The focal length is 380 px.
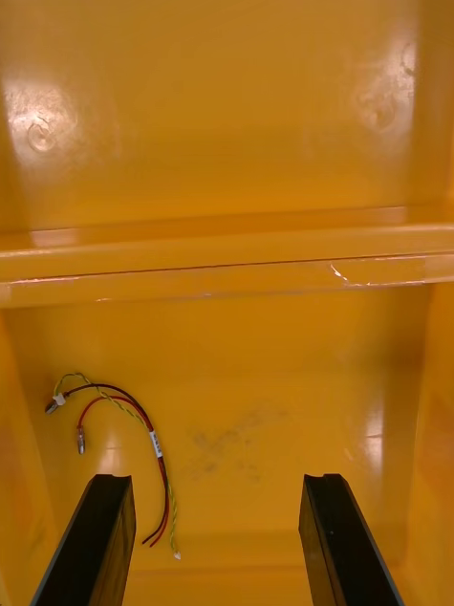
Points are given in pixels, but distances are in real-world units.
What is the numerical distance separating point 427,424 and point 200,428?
6.67 inches

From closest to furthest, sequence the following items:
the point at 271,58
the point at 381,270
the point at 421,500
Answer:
the point at 381,270
the point at 271,58
the point at 421,500

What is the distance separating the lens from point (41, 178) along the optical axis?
23.7 centimetres

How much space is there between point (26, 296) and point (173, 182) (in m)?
0.112

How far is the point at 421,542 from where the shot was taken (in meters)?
0.299

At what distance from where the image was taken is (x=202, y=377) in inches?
10.97

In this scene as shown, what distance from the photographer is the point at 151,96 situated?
224 mm

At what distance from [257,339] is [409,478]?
0.176m

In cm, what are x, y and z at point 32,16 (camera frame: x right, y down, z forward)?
(-11.2, -16.4, 21.1)

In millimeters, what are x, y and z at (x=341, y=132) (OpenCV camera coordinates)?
(71, -105, 233)

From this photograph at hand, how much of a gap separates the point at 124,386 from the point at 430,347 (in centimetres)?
22.3

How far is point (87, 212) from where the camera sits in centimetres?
24.4

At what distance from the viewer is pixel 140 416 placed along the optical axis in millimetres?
286

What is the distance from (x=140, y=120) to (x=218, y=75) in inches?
2.10

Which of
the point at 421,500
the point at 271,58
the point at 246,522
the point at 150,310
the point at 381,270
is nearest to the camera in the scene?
the point at 381,270

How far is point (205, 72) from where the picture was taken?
22.1cm

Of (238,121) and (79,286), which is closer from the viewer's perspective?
(79,286)

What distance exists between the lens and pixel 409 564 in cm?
32.2

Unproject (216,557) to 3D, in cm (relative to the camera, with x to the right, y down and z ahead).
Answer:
(-0.9, 22.5, 32.9)

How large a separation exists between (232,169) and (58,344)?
0.567ft

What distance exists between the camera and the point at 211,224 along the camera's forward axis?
230 millimetres

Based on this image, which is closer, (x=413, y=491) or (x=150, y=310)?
(x=150, y=310)

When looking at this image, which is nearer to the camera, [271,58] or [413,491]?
[271,58]
